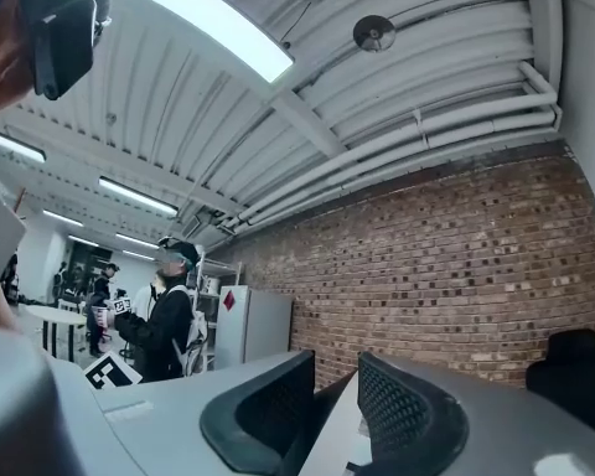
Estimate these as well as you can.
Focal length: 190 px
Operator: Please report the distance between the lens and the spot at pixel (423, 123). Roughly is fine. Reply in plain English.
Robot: That's 100 cm.
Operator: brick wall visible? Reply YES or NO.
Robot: YES
